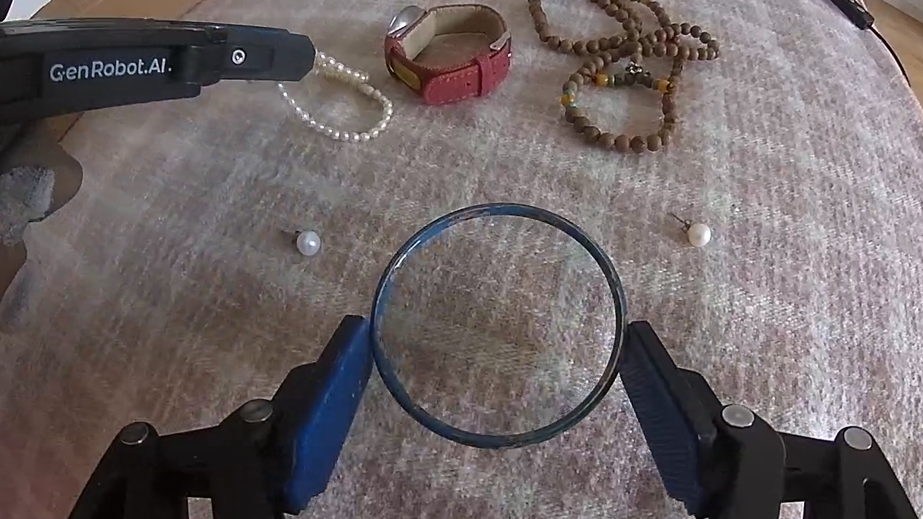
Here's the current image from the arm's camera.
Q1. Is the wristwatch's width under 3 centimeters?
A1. No.

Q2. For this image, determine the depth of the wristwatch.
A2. Maybe 20.1 centimeters.

